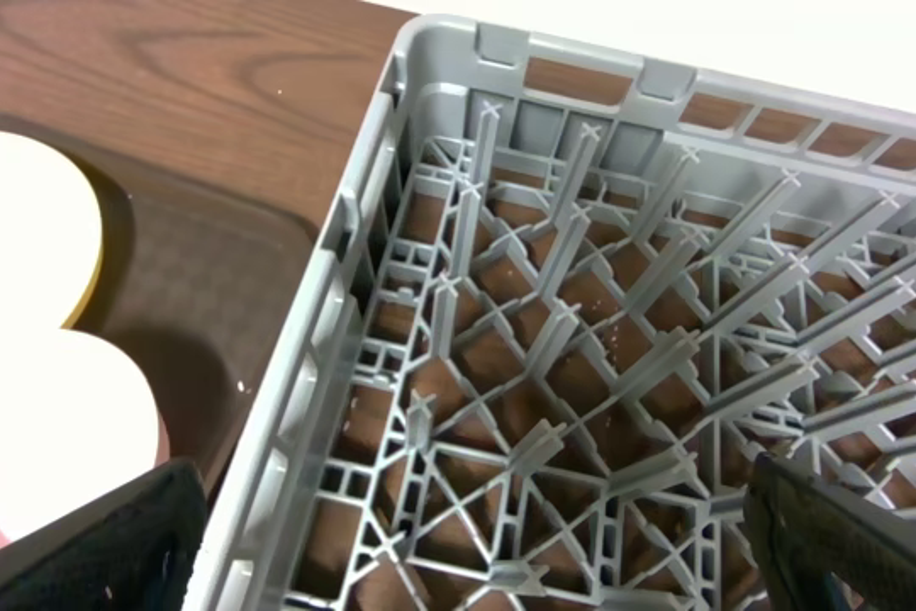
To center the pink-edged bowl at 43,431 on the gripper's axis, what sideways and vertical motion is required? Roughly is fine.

left: 212 mm / down: 101 mm

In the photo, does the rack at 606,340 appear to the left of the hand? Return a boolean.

false

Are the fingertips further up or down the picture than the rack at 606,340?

down

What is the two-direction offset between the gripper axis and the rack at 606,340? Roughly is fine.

right: 83 mm / down: 84 mm

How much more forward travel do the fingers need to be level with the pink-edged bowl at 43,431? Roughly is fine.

149 mm

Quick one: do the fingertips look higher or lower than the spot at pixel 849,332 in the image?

lower

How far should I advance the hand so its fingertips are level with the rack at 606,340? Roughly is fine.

215 mm

